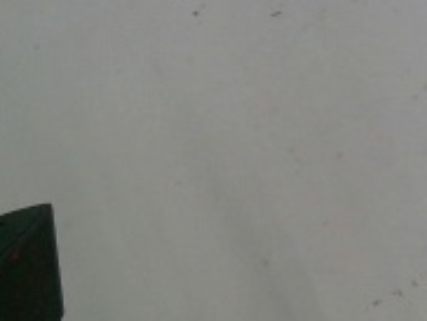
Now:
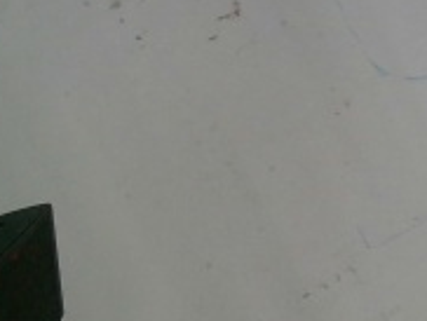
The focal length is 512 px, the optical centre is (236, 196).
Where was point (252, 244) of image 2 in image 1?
[315, 241]
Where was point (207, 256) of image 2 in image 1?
[264, 253]
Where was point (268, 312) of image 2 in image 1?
[332, 320]
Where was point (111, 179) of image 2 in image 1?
[161, 164]
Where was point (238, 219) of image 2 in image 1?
[299, 212]
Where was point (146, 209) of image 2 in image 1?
[198, 198]
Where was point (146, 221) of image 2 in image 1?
[197, 211]
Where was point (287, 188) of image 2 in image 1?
[356, 179]
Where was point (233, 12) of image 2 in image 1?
out of view
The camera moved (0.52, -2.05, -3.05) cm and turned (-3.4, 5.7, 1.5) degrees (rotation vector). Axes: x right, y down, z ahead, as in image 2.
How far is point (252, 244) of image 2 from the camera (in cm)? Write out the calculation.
Same point in image 1: (315, 241)
Lens distortion: small
Without the rotation = (315, 241) rotated by (3.4, -5.7, -1.5) degrees = (264, 209)
Shift in y = 209 - 244 = -35 px
Pixels from centre = 209 - 196 = 13 px
Depth = (focal length × move down - pixels from centre × move ahead) / shift = (512 × (-2.05) - 13 × (-3.05)) / (-35) = (-1049.6 - (-39.65)) / (-35) = -1009.95 / (-35) = 28.9 cm
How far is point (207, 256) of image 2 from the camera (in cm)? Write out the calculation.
Same point in image 1: (264, 253)
Lens distortion: small
Without the rotation = (264, 253) rotated by (3.4, -5.7, -1.5) degrees = (214, 222)
Shift in y = 222 - 256 = -34 px
Pixels from centre = 222 - 196 = 26 px
Depth = (focal length × move down - pixels from centre × move ahead) / shift = (512 × (-2.05) - 26 × (-3.05)) / (-34) = (-1049.6 - (-79.3)) / (-34) = -970.3 / (-34) = 28.5 cm
